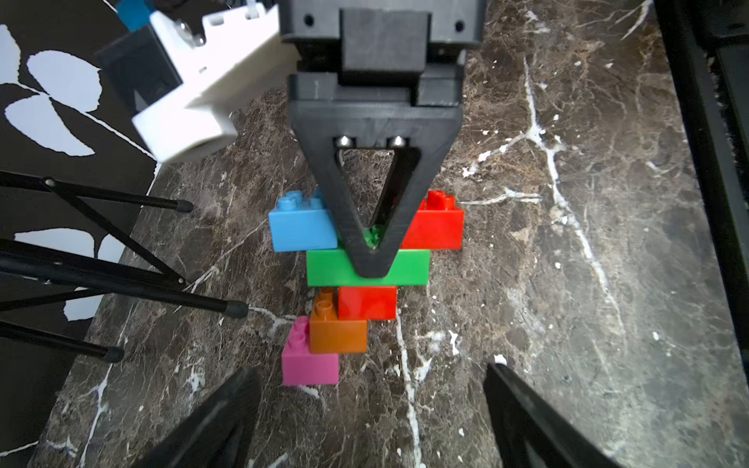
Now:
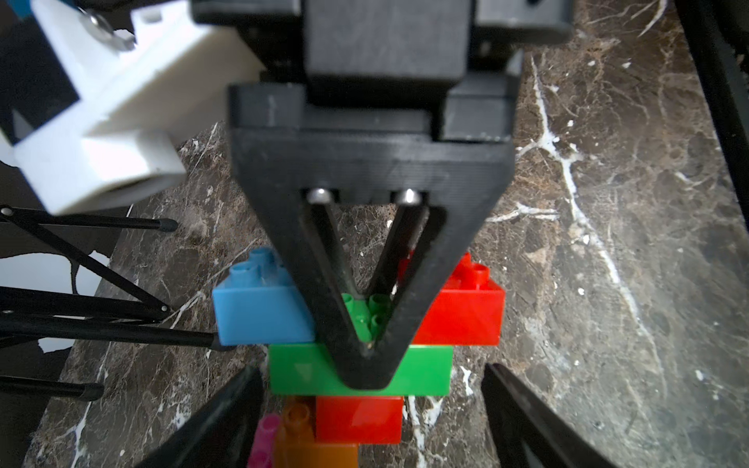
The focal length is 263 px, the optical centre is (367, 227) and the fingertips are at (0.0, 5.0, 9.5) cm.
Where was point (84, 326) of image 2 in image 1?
[118, 281]
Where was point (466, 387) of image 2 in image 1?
[453, 347]
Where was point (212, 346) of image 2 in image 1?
[226, 312]
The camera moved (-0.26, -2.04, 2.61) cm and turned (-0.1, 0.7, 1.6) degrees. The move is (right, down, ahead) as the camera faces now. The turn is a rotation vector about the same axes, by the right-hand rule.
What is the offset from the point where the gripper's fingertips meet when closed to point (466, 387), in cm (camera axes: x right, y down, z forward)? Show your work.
Match in image 1: (453, 347)
Lens distortion: small
With the camera's turn undone = (453, 347) rotated by (0.1, -0.7, -1.6) degrees = (453, 344)
Parallax in y = 344 − 387 = -43 px
Pixels from centre = 344 − 227 = 117 px
Depth = (focal length × move down − pixels from centre × move ahead) / parallax = (263 × (-2.04) − 117 × 2.61) / (-43) = (-536.52 − 305.37) / (-43) = -841.89 / (-43) = 19.6 cm
Right of the camera ≈ 7.4 cm
Down from the camera ≈ 11.2 cm
Offset = (right, down, depth) − fingertips = (7.4, 11.2, 19.6) − (0.0, 5.0, 9.5) = (7.4, 6.2, 10.1) cm
Between the fingers? no
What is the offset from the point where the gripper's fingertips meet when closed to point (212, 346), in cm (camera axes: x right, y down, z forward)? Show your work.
Match in image 1: (226, 312)
Lens distortion: small
With the camera's turn undone = (226, 312) rotated by (0.1, -0.7, -1.6) degrees = (224, 316)
Parallax in y = 316 − 346 = -30 px
Pixels from centre = 316 − 227 = 89 px
Depth = (focal length × move down − pixels from centre × move ahead) / parallax = (263 × (-2.04) − 89 × 2.61) / (-30) = (-536.52 − 232.29) / (-30) = -768.81 / (-30) = 25.6 cm
Right of the camera ≈ -15.1 cm
Down from the camera ≈ 10.9 cm
Offset = (right, down, depth) − fingertips = (-15.1, 10.9, 25.6) − (0.0, 5.0, 9.5) = (-15.1, 5.9, 16.1) cm
Between the fingers? no
